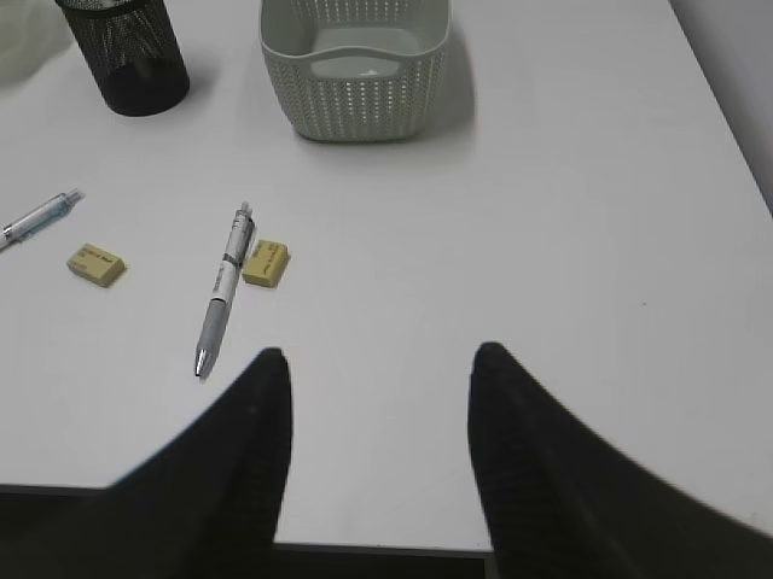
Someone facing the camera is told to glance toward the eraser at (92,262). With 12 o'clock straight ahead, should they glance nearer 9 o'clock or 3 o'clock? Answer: 3 o'clock.
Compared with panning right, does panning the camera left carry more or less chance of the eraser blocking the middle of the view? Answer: More.
